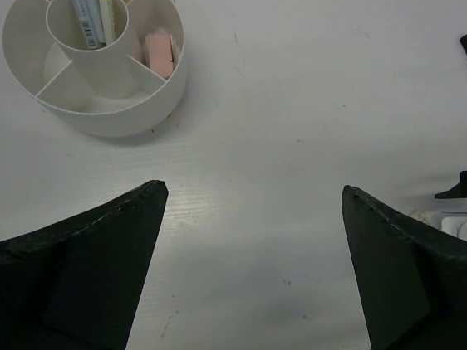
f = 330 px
[request] how far is the tan eraser at (159, 42) off the gripper centerline, left or right in millimeters? A rough figure will do.
[reply] 98 millimetres left
[request] Along the approach direction, how far must the gripper still advance to reach the tan eraser at (159, 42) in millimeters? A rough figure will do.
[reply] 199 millimetres
